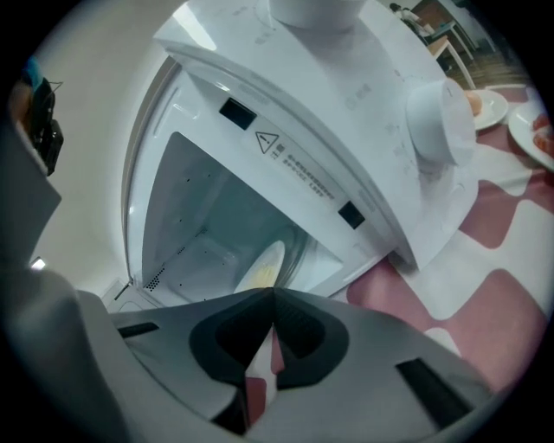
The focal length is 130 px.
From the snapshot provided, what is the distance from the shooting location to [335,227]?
0.09m

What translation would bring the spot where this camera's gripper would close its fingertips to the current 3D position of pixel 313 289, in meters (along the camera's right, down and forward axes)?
(0.049, 0.019, 0.024)

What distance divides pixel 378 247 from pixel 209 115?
0.16 metres

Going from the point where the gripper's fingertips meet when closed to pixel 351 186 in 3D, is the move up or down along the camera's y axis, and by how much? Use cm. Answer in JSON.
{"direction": "up", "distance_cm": 7.6}

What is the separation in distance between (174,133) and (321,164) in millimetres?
102

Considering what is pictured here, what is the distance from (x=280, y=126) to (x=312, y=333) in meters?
0.12

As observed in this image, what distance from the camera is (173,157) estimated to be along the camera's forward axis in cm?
8.4

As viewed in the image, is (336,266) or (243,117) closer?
(243,117)

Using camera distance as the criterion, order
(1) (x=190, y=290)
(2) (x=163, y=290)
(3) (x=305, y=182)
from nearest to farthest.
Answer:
(3) (x=305, y=182)
(2) (x=163, y=290)
(1) (x=190, y=290)

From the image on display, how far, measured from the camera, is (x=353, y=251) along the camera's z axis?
0.10 meters

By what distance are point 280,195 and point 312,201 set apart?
0.070ft

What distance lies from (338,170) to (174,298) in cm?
33.1

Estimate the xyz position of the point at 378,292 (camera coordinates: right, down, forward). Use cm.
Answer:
(10.3, 6.9, 10.1)

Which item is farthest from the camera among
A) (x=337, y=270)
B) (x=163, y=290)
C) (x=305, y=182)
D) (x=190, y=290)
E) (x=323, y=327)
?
(x=190, y=290)

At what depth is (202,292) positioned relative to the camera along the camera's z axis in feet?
0.87

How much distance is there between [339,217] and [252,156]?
69mm

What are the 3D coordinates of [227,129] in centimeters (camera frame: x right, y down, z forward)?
(-2.8, -5.6, 6.6)

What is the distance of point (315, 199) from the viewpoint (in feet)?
0.26

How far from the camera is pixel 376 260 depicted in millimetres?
102

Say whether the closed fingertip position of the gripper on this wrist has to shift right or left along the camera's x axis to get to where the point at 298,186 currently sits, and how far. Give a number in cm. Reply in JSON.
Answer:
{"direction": "right", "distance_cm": 2.1}

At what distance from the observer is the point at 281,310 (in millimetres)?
90

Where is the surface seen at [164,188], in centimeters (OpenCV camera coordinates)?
(-10.6, -3.4, 10.1)

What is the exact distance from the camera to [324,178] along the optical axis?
74 mm

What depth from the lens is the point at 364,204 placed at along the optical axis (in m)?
0.08

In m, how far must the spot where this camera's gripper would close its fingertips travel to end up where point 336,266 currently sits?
0.07

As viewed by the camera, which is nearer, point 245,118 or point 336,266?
point 245,118
